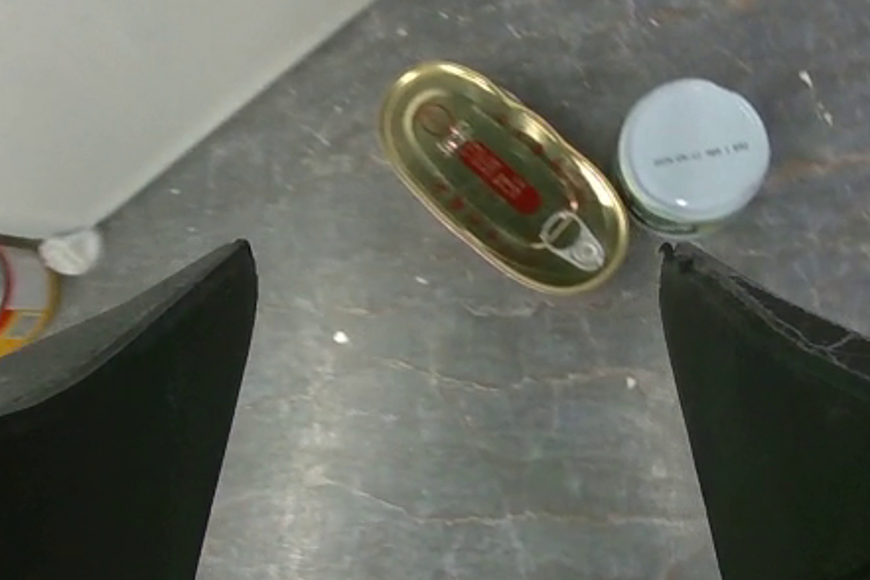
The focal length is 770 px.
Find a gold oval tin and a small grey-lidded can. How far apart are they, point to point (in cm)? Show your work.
Gold oval tin: pixel (488, 166), depth ~ 39.0 cm
Small grey-lidded can: pixel (693, 146), depth ~ 34.4 cm
Offset across the image ~ 9.0 cm
Depth offset = 39.0 - 34.4 = 4.6 cm
Distance = sqrt(offset across the image**2 + depth offset**2) = sqrt(9.0**2 + 4.6**2) = 10.1 cm
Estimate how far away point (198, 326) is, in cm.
12.0
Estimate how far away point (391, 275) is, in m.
0.428
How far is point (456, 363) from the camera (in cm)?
41.3
